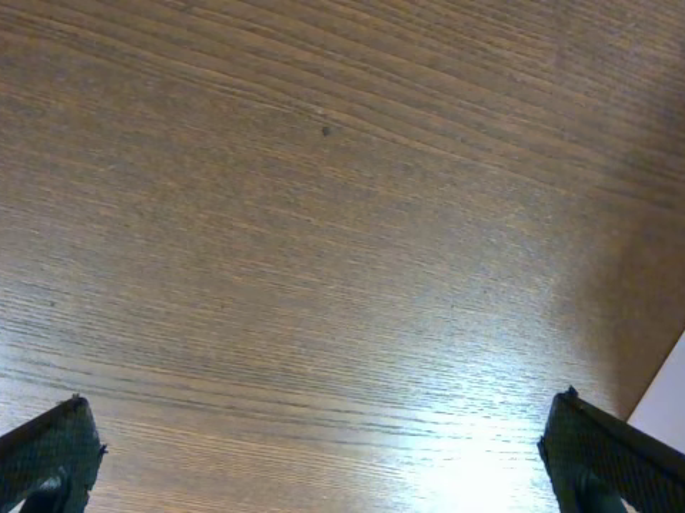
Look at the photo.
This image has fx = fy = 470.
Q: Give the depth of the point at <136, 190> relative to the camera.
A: Estimated at 8.1 inches.
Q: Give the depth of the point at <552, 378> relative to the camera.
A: Estimated at 10.4 inches.
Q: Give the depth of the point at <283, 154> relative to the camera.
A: Estimated at 8.2 inches.
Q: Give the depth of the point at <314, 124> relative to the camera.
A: Estimated at 8.1 inches.
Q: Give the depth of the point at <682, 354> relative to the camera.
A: Estimated at 10.0 inches.
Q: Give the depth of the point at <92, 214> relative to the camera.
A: Estimated at 8.1 inches.
